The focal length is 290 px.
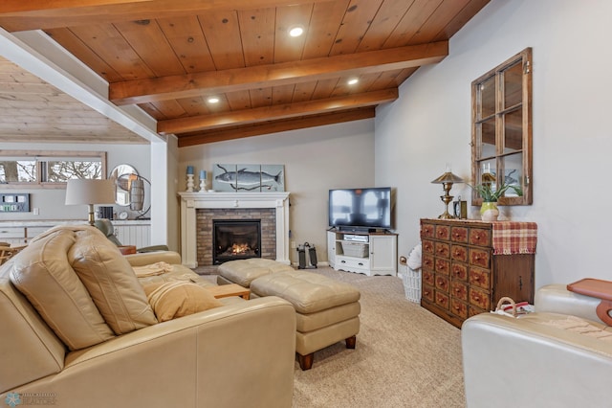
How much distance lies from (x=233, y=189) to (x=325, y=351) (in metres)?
3.65

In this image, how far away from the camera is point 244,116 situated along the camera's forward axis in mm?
4387

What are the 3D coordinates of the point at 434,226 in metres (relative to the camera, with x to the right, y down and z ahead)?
(1.32, 0.23, 3.01)

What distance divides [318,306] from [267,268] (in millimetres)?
981

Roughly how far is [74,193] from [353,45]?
322cm

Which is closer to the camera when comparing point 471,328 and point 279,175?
point 471,328

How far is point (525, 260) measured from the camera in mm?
2336

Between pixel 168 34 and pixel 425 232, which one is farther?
pixel 425 232

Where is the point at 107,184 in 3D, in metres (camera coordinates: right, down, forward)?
(-2.09, -0.21, 3.09)

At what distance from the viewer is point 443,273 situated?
2.88m

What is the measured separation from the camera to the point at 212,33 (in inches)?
91.9

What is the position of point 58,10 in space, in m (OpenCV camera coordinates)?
(-1.36, -1.06, 1.61)

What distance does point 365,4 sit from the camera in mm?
2363

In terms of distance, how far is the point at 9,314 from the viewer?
2.72 ft

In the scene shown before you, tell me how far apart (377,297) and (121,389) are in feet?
9.74

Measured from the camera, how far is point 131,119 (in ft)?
10.9

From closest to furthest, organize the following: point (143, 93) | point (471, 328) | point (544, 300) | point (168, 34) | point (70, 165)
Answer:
point (471, 328) → point (544, 300) → point (168, 34) → point (143, 93) → point (70, 165)

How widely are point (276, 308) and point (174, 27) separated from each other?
2168 millimetres

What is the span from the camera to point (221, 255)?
5.25 meters

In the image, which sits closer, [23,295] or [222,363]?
[23,295]

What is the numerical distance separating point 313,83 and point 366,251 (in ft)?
8.78

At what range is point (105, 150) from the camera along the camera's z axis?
5117mm

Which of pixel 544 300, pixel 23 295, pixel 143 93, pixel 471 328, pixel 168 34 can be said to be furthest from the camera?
pixel 143 93
